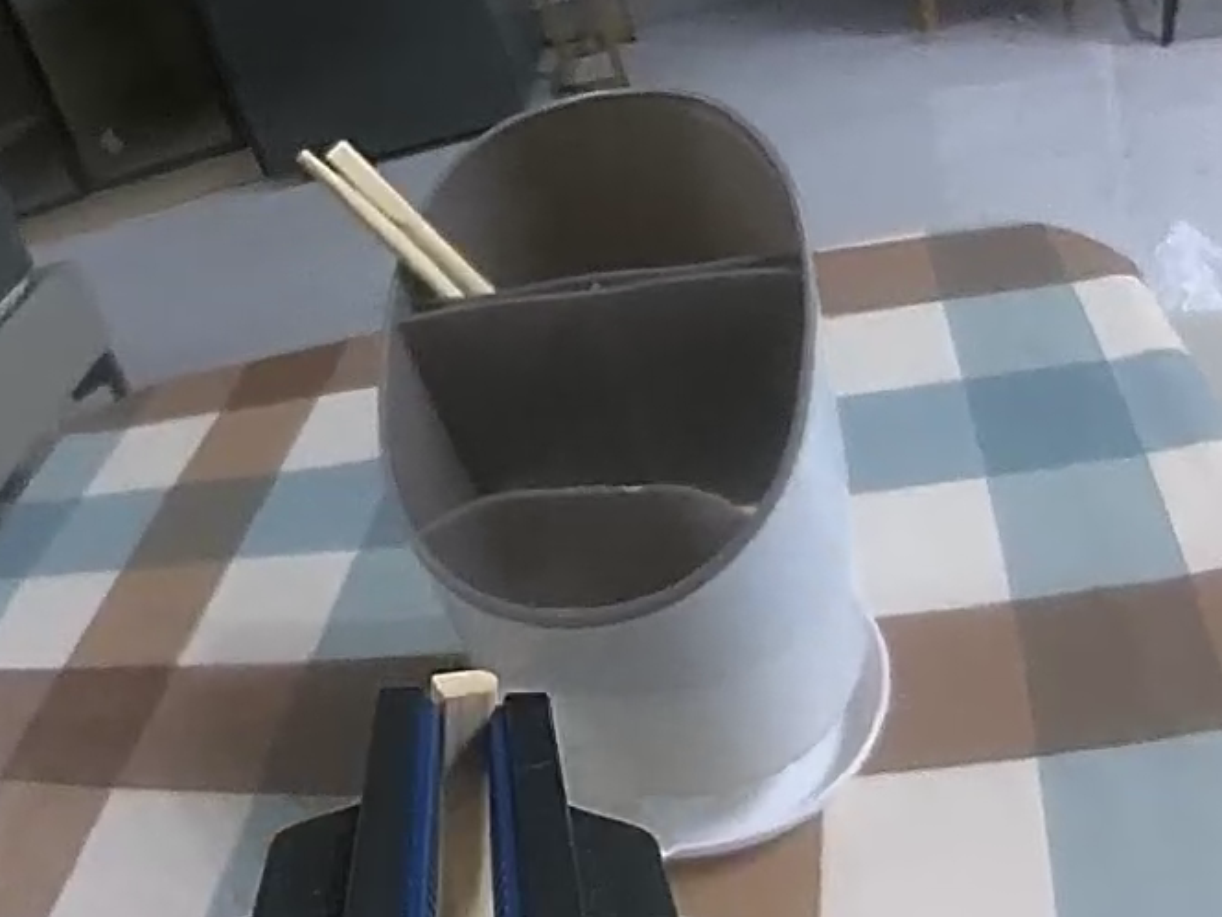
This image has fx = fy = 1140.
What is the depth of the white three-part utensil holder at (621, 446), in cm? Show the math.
Physical size ≈ 20.1 cm
Edges: (550, 103), (691, 858)
Size in the image = √((691 − 550)² + (858 − 103)²) = 768 px
Depth = focal length × physical size ÷ size in the image = 1140 × 20.1 ÷ 768 = 29.8 cm
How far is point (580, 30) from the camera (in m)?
2.143
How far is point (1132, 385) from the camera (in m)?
0.387
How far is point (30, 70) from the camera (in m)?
2.059
